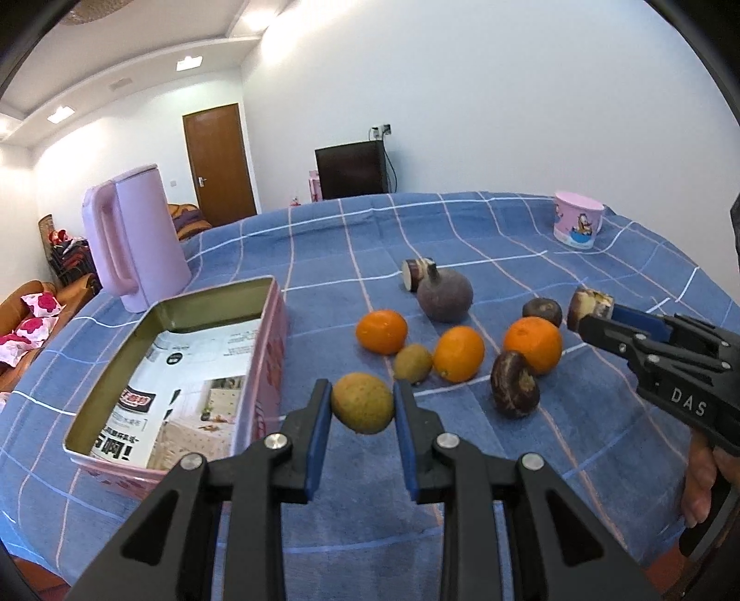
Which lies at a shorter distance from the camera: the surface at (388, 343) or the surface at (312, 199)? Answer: The surface at (388, 343) is in front.
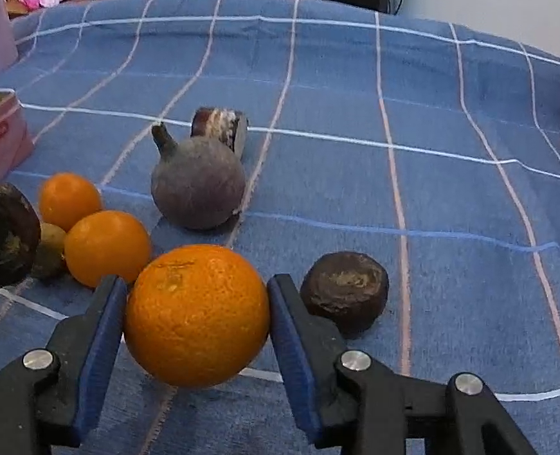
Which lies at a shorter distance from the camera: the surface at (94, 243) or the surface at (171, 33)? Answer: The surface at (94, 243) is in front.
